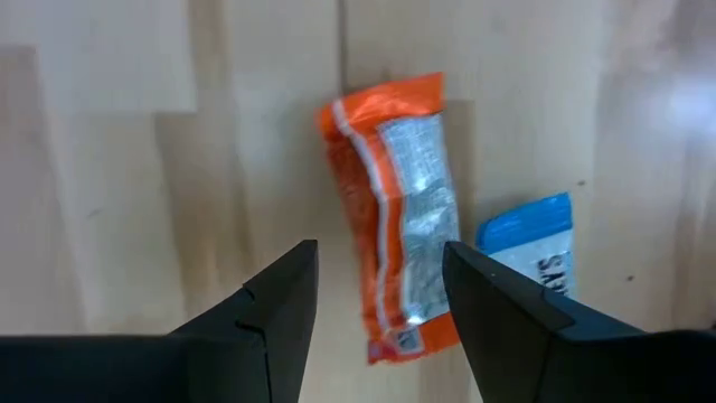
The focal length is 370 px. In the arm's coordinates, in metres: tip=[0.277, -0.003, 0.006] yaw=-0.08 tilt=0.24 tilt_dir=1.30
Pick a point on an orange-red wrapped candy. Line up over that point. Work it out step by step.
Orange-red wrapped candy: at (392, 224)
Where the gripper would land: (391, 261)
Error right in the picture ~ 0.000 m
Error up in the picture ~ 0.012 m
Picture right, in the arm's axes = (cos(yaw), sin(yaw)) = (cos(-0.08), sin(-0.08)) = (0.997, -0.080)
Picture up, in the arm's axes = (-sin(yaw), cos(yaw)) = (0.080, 0.997)
Move = error right * picture right + error up * picture up = 0.000 * (0.997, -0.080) + 0.012 * (0.080, 0.997) = (0.001, 0.012) m
Target = tip + move = (0.277, -0.003) + (0.001, 0.012) = (0.278, 0.009) m
Distance to move = sqrt(0.001**2 + 0.012**2) = 0.012 m
Lined up before the move (within 0.02 m)? 0.012 < 0.02, so yes
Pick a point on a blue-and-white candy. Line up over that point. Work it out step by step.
Blue-and-white candy: at (531, 252)
Where the gripper would land: (391, 261)
Error right in the picture ~ 0.046 m
Error up in the picture ~ 0.002 m
Picture right, in the arm's axes = (cos(yaw), sin(yaw)) = (cos(-0.08), sin(-0.08)) = (0.997, -0.080)
Picture up, in the arm's axes = (-sin(yaw), cos(yaw)) = (0.080, 0.997)
Move = error right * picture right + error up * picture up = 0.046 * (0.997, -0.080) + 0.002 * (0.080, 0.997) = (0.046, -0.002) m
Target = tip + move = (0.277, -0.003) + (0.046, -0.002) = (0.323, -0.005) m
Distance to move = sqrt(0.046**2 + (-0.002)**2) = 0.046 m
Lined up before the move (within 0.02 m)? 0.046 >= 0.02, so no
